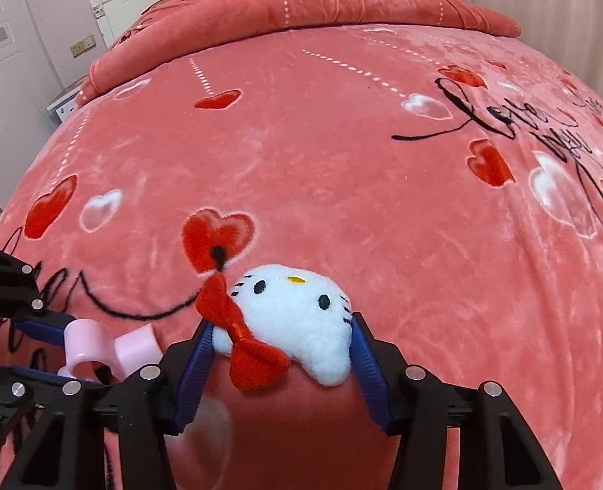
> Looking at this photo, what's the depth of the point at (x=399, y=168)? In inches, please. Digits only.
7.3
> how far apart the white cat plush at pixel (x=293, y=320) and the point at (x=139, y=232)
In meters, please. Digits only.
0.136
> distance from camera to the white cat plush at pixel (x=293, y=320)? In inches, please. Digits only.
3.9
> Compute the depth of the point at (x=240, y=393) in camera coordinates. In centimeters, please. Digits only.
10.6
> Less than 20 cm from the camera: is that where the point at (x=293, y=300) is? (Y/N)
Y
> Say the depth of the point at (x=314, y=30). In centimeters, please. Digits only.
52.2
